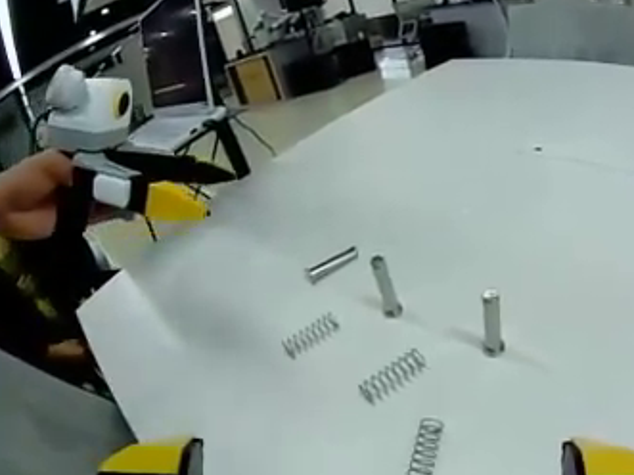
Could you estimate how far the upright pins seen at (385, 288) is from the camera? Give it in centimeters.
32.5 centimeters.
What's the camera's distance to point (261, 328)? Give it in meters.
0.389 meters.
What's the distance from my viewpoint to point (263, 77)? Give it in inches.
199.7 inches.
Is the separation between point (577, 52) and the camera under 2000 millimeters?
Yes.
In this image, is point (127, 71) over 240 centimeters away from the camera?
Yes.
